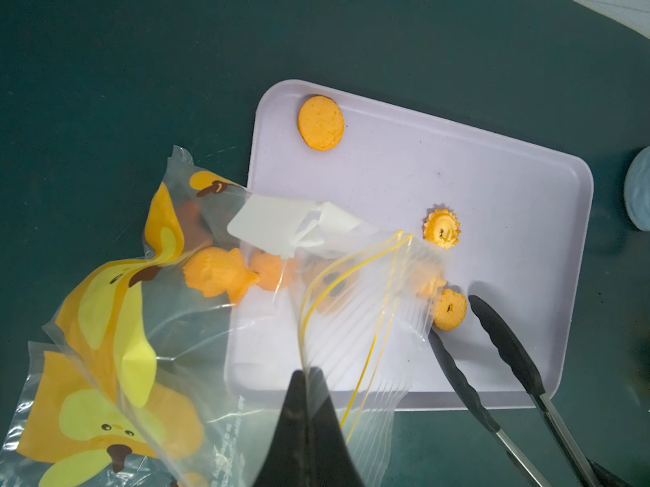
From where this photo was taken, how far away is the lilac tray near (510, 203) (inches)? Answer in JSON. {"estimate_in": 12.1}
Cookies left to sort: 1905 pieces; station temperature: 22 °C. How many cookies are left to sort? There are 1905 pieces left to sort.
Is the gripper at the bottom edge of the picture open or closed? The gripper looks closed.
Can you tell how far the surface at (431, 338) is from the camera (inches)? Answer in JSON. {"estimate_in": 11.4}
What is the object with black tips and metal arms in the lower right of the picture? It is a pair of tongs.
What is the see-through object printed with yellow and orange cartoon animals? It is a clear plastic bag.
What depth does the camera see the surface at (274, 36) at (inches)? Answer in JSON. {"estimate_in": 8.8}
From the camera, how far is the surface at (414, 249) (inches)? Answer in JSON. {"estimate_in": 10.9}
